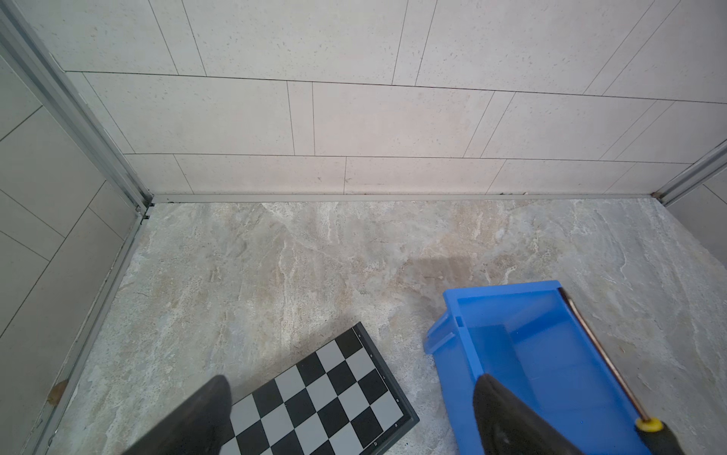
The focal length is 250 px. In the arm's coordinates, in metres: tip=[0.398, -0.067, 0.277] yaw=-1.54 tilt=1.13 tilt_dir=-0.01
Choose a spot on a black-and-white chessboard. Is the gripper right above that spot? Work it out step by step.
Black-and-white chessboard: at (334, 405)
Spot straight below the gripper: (338, 421)
Gap right in the picture ≈ -0.005 m
Gap up in the picture ≈ 0.013 m
Picture right, in the arm's axes = (cos(yaw), sin(yaw)) = (cos(-1.54), sin(-1.54)) = (0.031, -1.000)
Picture up, in the arm's axes = (-sin(yaw), cos(yaw)) = (1.000, 0.031)
Move = gap right · picture right + gap up · picture up = -0.005 · (0.031, -1.000) + 0.013 · (1.000, 0.031) = (0.013, 0.005) m
Goal = tip + move = (0.398, -0.067) + (0.013, 0.005) = (0.411, -0.062) m
Length of the move = √(0.013² + 0.005²) = 0.014 m
Lined up (within 0.02 m)? 0.014 < 0.02, so yes
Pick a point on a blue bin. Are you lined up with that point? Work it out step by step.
Blue bin: at (508, 332)
Spot straight below the gripper: (338, 421)
Gap right in the picture ≈ 0.252 m
Gap up in the picture ≈ 0.104 m
Picture right, in the arm's axes = (cos(yaw), sin(yaw)) = (cos(-1.54), sin(-1.54)) = (0.031, -1.000)
Picture up, in the arm's axes = (-sin(yaw), cos(yaw)) = (1.000, 0.031)
Move = gap right · picture right + gap up · picture up = 0.252 · (0.031, -1.000) + 0.104 · (1.000, 0.031) = (0.112, -0.249) m
Goal = tip + move = (0.398, -0.067) + (0.112, -0.249) = (0.510, -0.316) m
Length of the move = √(0.112² + (-0.249)²) = 0.273 m
Lined up (within 0.02 m)? 0.273 ≥ 0.02, so no
